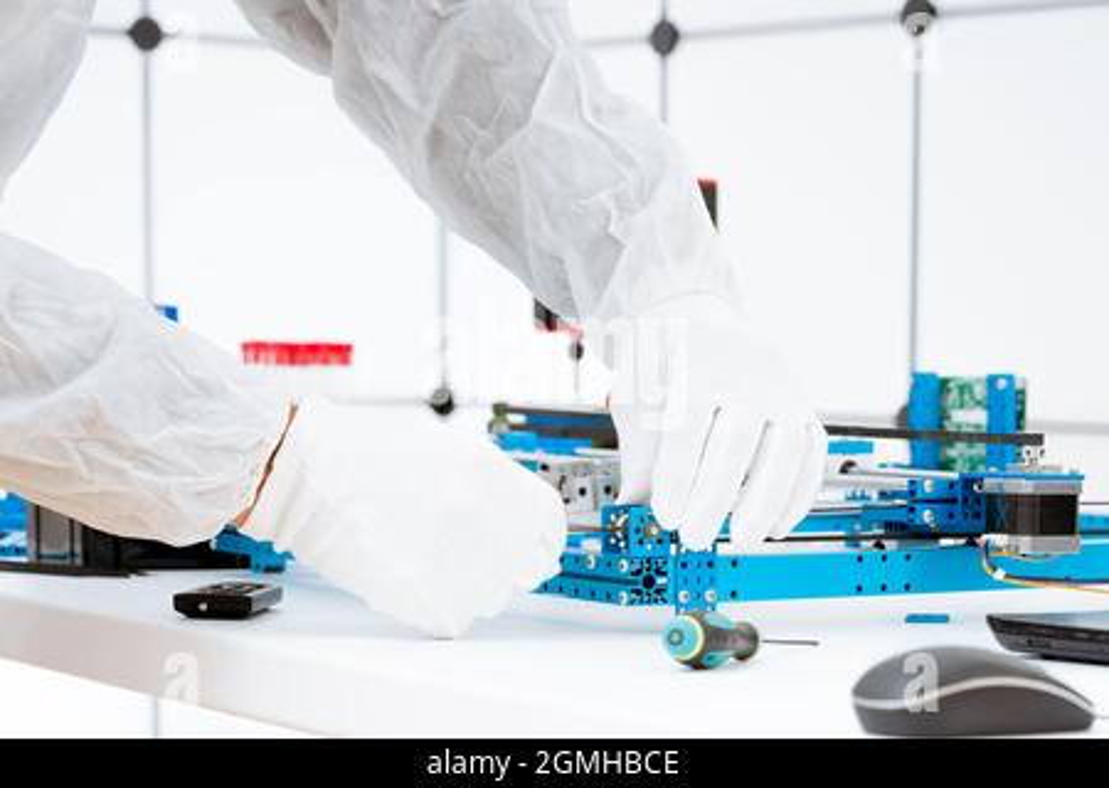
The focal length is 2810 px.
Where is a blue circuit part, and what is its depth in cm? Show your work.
Location: (935, 417)
Endpoints: (908, 417), (1019, 417)
Size in pixels = 1019 - 908 = 111 px
Physical size ≈ 7.4 cm
Depth = focal length × physical size / size in pixels = 2810 × 7.4 / 111 = 187.3 cm
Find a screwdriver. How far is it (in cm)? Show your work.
Location: (713, 639)
Endpoints: (664, 639), (816, 643)
Size in pixels = √((816 - 664)² + (643 - 639)²) = 152 px
Physical size ≈ 7.3 cm
Depth = focal length × physical size / size in pixels = 2810 × 7.3 / 152 = 135.0 cm
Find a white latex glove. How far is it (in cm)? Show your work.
Location: (410, 515)
Endpoints: (274, 469), (558, 565)
Size in pixels = √((558 - 274)² + (565 - 469)²) = 300 px
Physical size ≈ 15.1 cm
Depth = focal length × physical size / size in pixels = 2810 × 15.1 / 300 = 141.4 cm
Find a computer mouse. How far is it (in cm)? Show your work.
Location: (967, 695)
Endpoints: (853, 690), (1092, 705)
Size in pixels = √((1092 - 853)² + (705 - 690)²) = 239 px
Physical size ≈ 10.1 cm
Depth = focal length × physical size / size in pixels = 2810 × 10.1 / 239 = 118.7 cm
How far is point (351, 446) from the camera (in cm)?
140.7
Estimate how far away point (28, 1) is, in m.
1.428
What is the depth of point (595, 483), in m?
1.614
